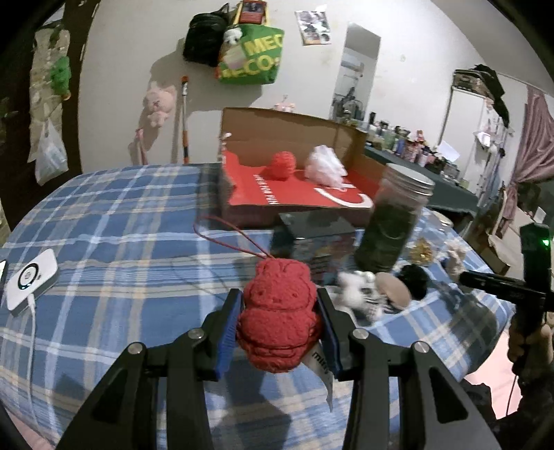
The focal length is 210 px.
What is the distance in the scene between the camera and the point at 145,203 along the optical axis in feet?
0.912

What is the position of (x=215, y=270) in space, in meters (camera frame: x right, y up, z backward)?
(-0.061, -0.029, -0.202)

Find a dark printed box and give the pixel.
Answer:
[312, 239]

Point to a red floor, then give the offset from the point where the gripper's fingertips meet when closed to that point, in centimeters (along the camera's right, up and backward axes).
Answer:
[294, 194], offset (3.1, 11.8, -24.2)

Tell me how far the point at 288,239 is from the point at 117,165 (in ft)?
4.873

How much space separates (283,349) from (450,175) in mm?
1691

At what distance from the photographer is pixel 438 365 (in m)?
0.050

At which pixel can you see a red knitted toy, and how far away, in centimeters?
(279, 318), 9.1 centimeters

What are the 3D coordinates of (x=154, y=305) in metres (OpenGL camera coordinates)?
(-0.105, -0.055, -0.154)

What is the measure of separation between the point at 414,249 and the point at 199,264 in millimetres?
306

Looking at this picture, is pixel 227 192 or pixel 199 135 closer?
pixel 227 192

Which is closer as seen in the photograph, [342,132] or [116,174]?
[116,174]

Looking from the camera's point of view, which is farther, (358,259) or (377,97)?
(377,97)

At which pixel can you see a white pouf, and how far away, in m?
[325, 166], 0.414 m

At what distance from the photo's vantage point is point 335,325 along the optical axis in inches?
3.26

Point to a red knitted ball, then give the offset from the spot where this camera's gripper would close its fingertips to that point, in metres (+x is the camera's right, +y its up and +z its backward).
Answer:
(284,164), offset (0.013, 0.181, -0.261)

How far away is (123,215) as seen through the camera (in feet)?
0.800

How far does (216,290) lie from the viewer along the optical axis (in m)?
0.182

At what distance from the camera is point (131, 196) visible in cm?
28.9

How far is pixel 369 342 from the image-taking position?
0.070 metres

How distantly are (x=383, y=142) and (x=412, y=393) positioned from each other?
1.604 meters

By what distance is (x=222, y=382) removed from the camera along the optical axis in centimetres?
11.8
